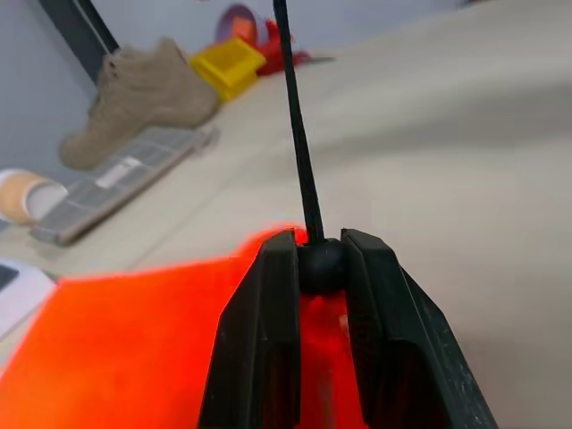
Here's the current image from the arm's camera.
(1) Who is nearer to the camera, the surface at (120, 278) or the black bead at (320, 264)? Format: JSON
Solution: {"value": "black bead at (320, 264)"}
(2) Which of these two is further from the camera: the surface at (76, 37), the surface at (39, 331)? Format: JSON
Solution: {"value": "surface at (76, 37)"}
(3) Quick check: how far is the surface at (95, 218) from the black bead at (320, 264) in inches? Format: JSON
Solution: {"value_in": 13.5}
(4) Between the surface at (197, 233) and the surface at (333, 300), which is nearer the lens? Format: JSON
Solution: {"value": "surface at (333, 300)"}
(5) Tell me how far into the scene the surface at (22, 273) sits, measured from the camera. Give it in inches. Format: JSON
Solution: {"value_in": 11.1}
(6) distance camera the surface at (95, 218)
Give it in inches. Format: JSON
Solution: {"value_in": 14.4}
